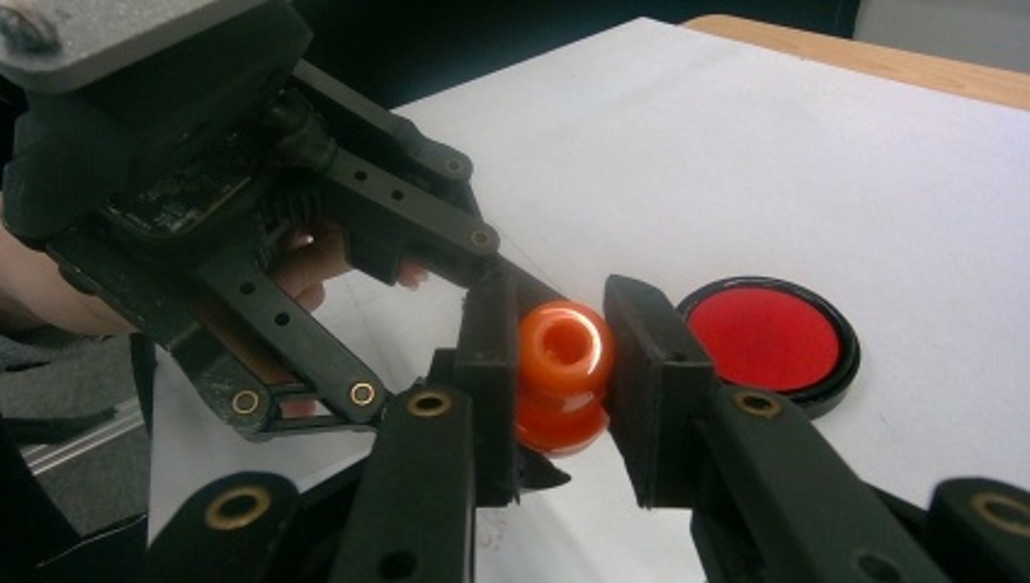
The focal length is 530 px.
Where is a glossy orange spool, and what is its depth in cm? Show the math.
Position in the image: (567, 346)
Edge pixels: (563, 453), (568, 303)
Size in pixels = sqrt((568 - 563)^2 + (453 - 303)^2) = 150 px
Actual size: about 2.8 cm
Depth = focal length * actual size / size in pixels = 530 * 2.8 / 150 = 9.9 cm
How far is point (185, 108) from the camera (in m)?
0.09
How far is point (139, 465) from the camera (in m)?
1.05
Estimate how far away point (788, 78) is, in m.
0.40
